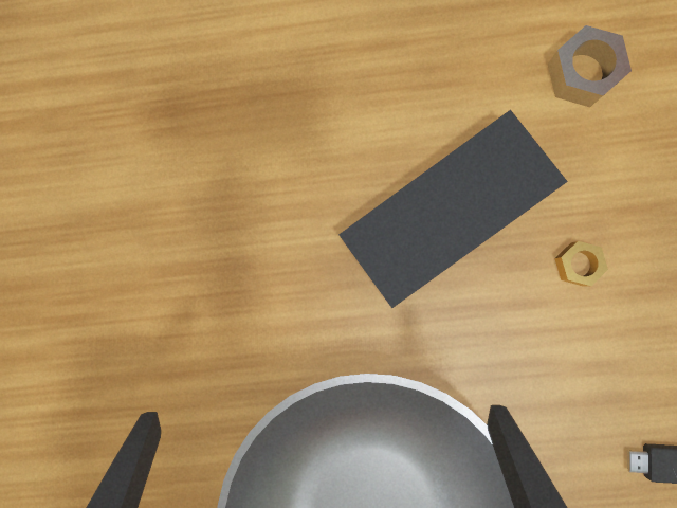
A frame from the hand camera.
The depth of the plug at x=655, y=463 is 204 mm.
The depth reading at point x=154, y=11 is 242 mm.
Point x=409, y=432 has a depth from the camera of 213 mm.
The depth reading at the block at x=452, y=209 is 204 mm.
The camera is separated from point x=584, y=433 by 213 mm.
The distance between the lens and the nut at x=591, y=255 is 213 mm.
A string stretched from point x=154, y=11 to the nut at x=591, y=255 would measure 218 mm.
